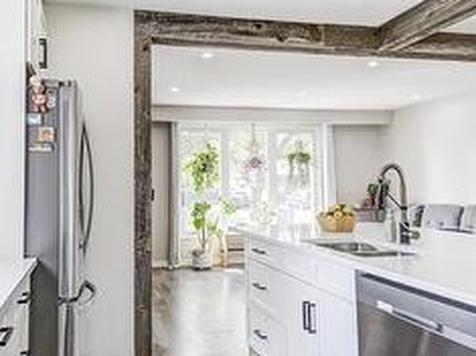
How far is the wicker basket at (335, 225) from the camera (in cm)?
327.5
